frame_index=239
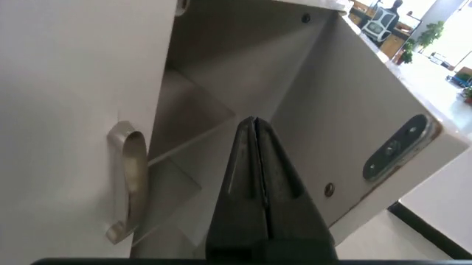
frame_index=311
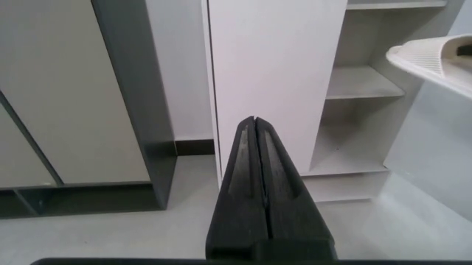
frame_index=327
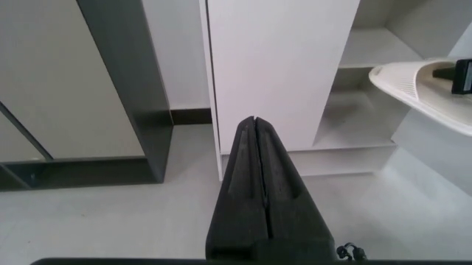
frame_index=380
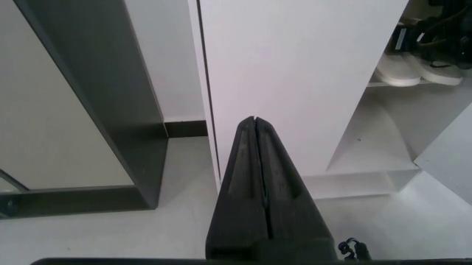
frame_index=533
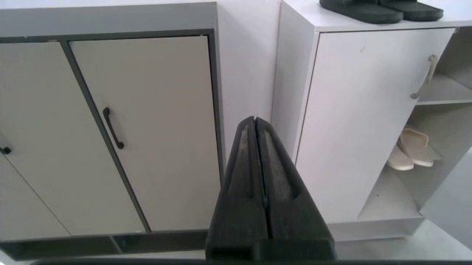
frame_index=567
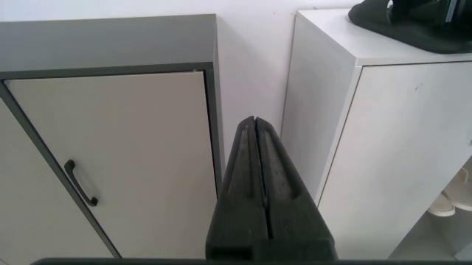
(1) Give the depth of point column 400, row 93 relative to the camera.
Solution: 13.7 in
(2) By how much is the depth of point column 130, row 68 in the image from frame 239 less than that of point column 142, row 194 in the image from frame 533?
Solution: 23.5 in
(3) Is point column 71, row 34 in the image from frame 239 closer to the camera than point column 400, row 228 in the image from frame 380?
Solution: Yep
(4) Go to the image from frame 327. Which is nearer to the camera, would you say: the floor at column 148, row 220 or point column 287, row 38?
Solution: Point column 287, row 38
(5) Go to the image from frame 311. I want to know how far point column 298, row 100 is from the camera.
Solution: 22.2 in
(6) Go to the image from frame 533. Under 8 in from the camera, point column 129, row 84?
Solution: Nope
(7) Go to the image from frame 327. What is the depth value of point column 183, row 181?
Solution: 30.5 in
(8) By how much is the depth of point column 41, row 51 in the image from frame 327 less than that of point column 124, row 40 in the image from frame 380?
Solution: 3.8 in
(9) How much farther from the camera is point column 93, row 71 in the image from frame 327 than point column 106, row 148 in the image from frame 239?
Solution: 14.1 in
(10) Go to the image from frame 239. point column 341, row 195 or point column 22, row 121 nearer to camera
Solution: Point column 22, row 121
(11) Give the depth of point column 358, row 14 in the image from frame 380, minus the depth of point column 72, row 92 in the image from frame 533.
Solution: -6.9 in
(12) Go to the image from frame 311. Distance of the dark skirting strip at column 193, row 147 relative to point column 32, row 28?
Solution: 24.8 in
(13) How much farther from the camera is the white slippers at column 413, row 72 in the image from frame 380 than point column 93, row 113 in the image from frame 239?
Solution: 14.6 in
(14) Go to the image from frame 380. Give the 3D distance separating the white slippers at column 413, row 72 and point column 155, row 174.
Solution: 26.2 in
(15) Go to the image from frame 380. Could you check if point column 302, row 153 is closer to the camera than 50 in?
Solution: Yep
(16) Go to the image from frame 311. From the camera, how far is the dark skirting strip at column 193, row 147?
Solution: 38.7 in
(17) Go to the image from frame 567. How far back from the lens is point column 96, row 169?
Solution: 16.0 in
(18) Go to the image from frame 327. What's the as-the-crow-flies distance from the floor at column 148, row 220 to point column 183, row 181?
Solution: 6.1 in
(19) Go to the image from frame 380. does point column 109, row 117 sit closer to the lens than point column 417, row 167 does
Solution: Yep
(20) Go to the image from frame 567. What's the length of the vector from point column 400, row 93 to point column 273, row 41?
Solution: 12.3 in
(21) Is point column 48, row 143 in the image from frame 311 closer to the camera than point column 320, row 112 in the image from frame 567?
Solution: Nope
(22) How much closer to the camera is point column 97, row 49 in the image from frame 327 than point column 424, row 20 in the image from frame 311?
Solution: 5.3 in
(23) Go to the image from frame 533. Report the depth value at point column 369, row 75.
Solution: 19.5 in
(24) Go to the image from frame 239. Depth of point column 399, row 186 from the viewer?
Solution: 4.0 in
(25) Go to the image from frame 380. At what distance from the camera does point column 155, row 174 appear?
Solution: 27.5 in
